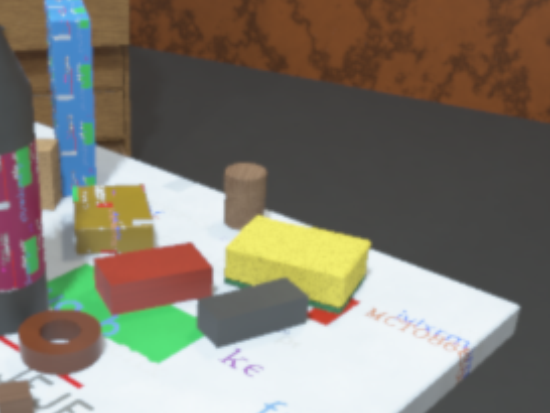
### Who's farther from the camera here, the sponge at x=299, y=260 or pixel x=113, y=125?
pixel x=113, y=125

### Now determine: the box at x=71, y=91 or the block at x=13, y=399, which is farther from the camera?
box

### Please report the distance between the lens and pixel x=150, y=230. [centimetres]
82.3

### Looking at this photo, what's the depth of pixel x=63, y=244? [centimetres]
83.5

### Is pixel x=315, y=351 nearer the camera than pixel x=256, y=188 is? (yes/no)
Yes

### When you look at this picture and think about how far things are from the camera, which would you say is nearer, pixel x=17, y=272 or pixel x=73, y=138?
pixel x=17, y=272

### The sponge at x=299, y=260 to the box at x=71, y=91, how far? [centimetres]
29.7

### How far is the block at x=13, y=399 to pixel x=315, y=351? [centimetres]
23.5

